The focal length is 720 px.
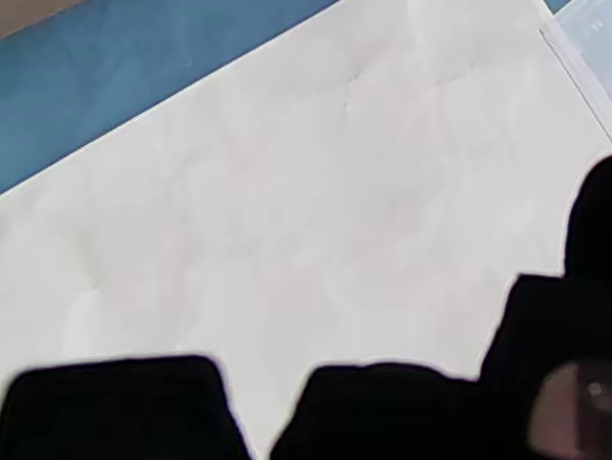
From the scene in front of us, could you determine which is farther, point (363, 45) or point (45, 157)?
point (363, 45)

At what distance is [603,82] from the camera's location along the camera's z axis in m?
0.786

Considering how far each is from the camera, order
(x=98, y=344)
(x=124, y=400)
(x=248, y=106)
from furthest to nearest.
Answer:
(x=248, y=106) → (x=98, y=344) → (x=124, y=400)

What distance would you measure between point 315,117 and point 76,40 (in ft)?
0.637

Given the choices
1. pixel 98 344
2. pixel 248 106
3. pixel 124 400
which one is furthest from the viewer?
pixel 248 106

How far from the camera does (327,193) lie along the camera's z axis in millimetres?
637

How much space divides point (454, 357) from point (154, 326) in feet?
0.849

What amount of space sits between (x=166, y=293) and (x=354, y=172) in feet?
0.632

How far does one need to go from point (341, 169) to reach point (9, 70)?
0.261 m

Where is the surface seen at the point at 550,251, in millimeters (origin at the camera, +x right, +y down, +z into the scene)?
(251, 21, 705)

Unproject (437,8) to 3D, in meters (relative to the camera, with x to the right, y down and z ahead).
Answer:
(0.136, -0.226, 0.722)

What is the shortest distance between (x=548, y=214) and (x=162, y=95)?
387mm

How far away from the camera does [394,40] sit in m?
0.696

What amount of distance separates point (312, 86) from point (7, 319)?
0.304 metres

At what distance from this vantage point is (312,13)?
0.671 metres

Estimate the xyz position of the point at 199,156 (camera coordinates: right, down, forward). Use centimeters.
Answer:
(-8.1, -6.0, 60.9)

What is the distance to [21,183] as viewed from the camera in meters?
0.565

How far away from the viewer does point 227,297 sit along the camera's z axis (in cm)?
59.0

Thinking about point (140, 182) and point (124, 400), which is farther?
point (140, 182)

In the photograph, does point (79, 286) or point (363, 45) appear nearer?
point (79, 286)

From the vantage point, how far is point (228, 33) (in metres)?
0.642

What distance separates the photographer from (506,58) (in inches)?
29.21

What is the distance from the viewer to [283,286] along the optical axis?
0.606m
